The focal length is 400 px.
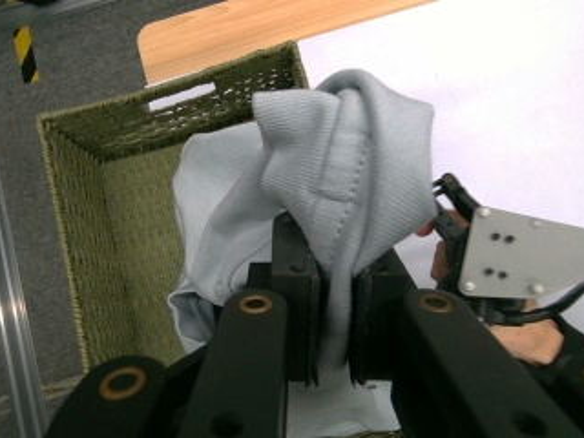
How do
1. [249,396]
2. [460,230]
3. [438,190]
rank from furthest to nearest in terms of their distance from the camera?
[438,190] → [460,230] → [249,396]

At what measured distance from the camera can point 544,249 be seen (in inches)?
8.92

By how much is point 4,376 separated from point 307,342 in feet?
4.58

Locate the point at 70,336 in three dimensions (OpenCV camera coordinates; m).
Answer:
(-0.645, 0.343, 1.125)

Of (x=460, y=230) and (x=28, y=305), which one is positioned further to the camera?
(x=28, y=305)

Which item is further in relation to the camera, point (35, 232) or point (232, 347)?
point (35, 232)

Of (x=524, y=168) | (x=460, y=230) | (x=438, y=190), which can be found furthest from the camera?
(x=524, y=168)

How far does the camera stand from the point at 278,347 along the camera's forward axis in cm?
6.2

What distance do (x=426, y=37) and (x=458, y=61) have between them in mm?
50

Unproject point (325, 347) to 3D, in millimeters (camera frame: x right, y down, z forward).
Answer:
(8, 30, 94)

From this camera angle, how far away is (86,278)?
0.37 metres

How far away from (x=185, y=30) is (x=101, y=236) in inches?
11.67

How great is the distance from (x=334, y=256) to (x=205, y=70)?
0.34 m

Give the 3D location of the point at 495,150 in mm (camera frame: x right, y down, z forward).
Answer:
(242, -81, 477)

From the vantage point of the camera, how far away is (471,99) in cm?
48.6

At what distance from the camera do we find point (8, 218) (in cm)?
117.0

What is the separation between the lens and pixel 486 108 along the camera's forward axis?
0.48m

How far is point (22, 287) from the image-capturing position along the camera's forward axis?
3.757ft

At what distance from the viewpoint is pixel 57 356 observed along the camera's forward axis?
1.12 m

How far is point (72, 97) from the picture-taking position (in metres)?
1.22

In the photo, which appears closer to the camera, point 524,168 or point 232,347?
point 232,347

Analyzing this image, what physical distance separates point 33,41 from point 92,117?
1.16 metres

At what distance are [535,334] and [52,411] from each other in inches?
49.99
